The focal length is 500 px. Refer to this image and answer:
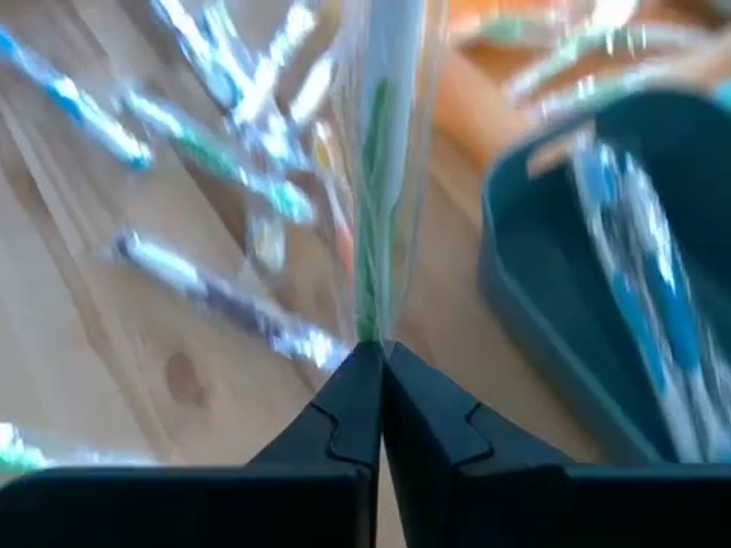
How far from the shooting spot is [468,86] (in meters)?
0.290

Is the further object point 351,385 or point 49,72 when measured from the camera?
point 49,72

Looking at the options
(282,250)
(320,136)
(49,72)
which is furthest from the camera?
(49,72)

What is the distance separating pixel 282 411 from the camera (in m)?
0.251

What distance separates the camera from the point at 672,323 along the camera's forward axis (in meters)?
0.246

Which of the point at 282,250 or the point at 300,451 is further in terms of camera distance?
the point at 282,250

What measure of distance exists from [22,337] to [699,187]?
383mm

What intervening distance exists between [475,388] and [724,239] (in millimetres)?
160

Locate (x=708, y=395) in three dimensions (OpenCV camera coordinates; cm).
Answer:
(16.0, 5.7, 23.7)

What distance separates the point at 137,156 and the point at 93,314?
111 mm

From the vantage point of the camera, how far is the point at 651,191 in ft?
0.856

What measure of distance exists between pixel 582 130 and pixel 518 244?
72mm

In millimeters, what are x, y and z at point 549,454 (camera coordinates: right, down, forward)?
(22, 22, 61)

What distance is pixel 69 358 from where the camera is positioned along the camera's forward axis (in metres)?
0.259

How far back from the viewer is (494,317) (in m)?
0.281

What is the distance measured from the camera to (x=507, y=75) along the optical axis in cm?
36.3

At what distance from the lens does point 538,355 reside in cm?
25.7

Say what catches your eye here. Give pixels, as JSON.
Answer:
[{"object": "green-handled wrapped toothbrush", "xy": [375, 183]}]
